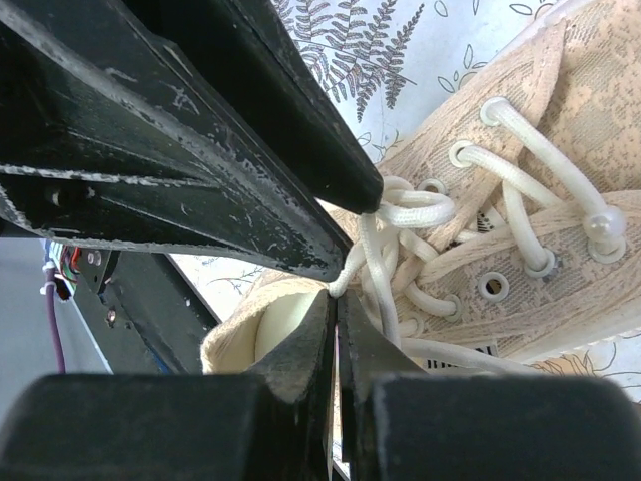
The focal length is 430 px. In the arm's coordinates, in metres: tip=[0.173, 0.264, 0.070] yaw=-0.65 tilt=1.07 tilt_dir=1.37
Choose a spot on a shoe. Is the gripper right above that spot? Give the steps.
Shoe: pixel (561, 229)
Spot straight below the gripper: (426, 289)
Offset right in the image: about 0.069 m
Offset up in the image: about 0.021 m
Image right, in the arm's axes = (cos(yaw), sin(yaw)) = (cos(-0.65), sin(-0.65)) = (0.796, -0.605)
Image up, in the arm's axes = (-sin(yaw), cos(yaw)) = (0.605, 0.796)
Move = offset right * image right + offset up * image up = 0.069 * (0.796, -0.605) + 0.021 * (0.605, 0.796) = (0.068, -0.025) m
Goal = tip + move = (0.173, 0.264) + (0.068, -0.025) = (0.241, 0.239) m
Distance to move = sqrt(0.068^2 + (-0.025)^2) = 0.072 m
Lined up (within 0.02 m)? 0.072 >= 0.02, so no
